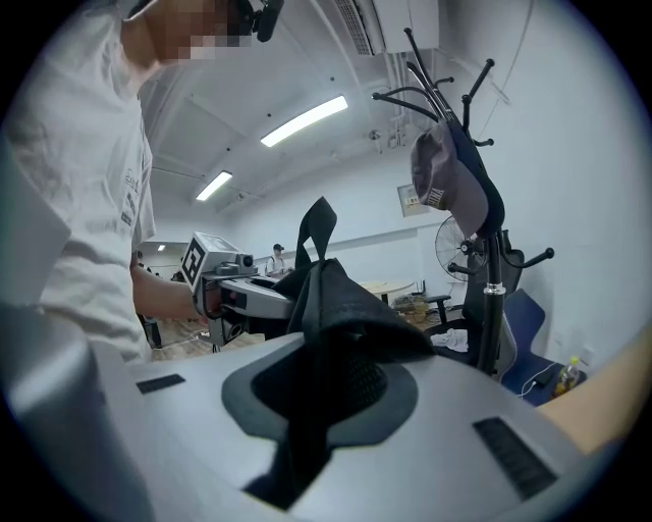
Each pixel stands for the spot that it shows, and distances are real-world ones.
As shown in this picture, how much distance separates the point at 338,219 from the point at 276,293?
2.780 metres

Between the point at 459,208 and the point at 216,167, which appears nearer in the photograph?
the point at 459,208

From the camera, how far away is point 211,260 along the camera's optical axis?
0.164m

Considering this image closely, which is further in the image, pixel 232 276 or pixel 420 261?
pixel 420 261

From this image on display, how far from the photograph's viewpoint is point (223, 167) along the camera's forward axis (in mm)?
2551

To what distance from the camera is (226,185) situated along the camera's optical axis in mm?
3065

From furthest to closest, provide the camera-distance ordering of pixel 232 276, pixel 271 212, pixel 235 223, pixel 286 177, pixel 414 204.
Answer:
pixel 235 223, pixel 271 212, pixel 286 177, pixel 414 204, pixel 232 276

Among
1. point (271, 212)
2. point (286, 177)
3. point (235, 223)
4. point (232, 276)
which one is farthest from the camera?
point (235, 223)

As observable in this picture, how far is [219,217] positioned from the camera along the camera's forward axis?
3936mm

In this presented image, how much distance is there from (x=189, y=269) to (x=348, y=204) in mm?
2815

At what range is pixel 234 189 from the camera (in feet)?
10.407

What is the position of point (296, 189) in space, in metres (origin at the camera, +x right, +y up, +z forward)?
(-0.677, 1.482, 3.146)

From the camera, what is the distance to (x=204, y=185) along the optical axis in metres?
2.883

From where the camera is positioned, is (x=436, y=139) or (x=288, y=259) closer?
(x=436, y=139)

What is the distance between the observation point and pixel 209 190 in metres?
2.394

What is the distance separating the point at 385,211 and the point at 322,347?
2744 millimetres

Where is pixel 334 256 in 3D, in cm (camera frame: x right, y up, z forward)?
(12.8, 1.2, 294.0)

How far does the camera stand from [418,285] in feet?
7.617

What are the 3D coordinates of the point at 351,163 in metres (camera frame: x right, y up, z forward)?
(0.459, 1.791, 2.656)

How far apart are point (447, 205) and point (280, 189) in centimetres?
365.1

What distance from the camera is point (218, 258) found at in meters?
0.174

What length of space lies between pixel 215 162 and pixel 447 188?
145.50 inches

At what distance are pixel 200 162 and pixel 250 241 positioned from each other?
2.178 metres
